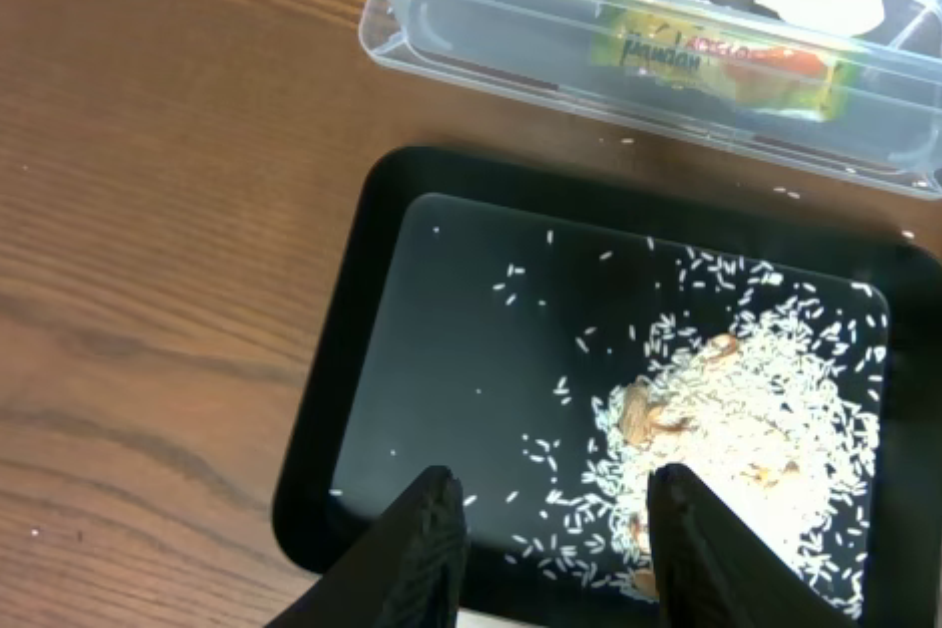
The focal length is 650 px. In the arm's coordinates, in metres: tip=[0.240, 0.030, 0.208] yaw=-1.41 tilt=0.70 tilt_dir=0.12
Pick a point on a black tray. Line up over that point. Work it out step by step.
Black tray: at (459, 358)
Where the gripper would land: (529, 452)
Error right in the image ≈ -0.035 m
Error up in the image ≈ 0.043 m
Image right, in the arm's axes = (cos(yaw), sin(yaw)) = (cos(-1.41), sin(-1.41)) = (0.160, -0.987)
Image up, in the arm's axes = (-sin(yaw), cos(yaw)) = (0.987, 0.160)
Move = error right × image right + error up × image up = -0.035 × (0.160, -0.987) + 0.043 × (0.987, 0.160) = (0.037, 0.041) m
New position = tip + move = (0.240, 0.030) + (0.037, 0.041) = (0.277, 0.071) m
Distance to move = √(0.037² + 0.041²) = 0.055 m
Lined up already (within 0.02 m)? 0.055 ≥ 0.02, so no
